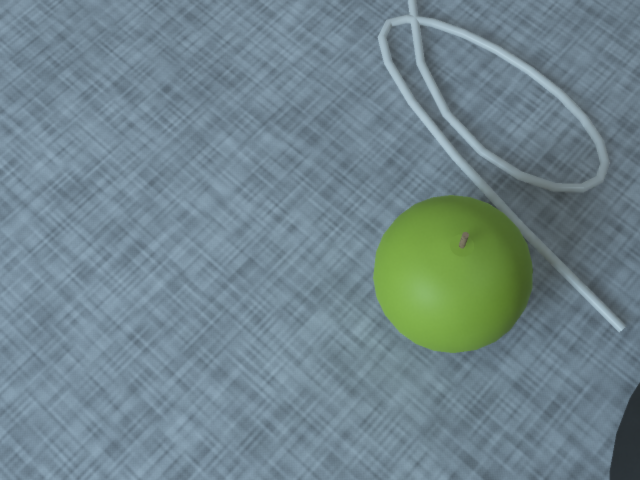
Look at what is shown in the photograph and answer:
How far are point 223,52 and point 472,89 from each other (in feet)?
0.42

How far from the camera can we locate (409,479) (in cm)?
36.4

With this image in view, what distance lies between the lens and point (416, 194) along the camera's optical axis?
1.365ft

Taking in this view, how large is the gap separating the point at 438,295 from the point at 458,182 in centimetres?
9.6

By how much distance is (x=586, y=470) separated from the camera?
364mm

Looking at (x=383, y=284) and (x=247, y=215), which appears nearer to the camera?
(x=383, y=284)

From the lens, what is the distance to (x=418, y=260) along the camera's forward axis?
341mm

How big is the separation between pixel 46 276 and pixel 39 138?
73mm

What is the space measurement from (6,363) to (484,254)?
0.21 meters

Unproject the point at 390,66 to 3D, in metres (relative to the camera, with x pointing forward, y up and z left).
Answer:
(0.440, 0.087, -0.035)

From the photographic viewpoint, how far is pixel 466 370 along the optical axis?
382 mm

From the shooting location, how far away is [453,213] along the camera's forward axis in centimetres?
34.8

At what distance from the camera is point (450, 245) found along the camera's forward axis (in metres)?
0.34

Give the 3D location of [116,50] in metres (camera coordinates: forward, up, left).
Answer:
(0.451, 0.097, 0.104)

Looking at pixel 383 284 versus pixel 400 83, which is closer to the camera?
pixel 383 284

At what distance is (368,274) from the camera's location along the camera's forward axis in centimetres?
40.0

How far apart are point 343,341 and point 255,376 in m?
0.04

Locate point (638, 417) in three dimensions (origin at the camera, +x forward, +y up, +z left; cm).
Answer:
(34.1, -6.9, -12.4)

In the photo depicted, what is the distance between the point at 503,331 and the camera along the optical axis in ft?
1.16

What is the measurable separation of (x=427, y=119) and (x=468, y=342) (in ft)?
0.41

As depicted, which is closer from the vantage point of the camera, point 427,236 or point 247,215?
point 427,236
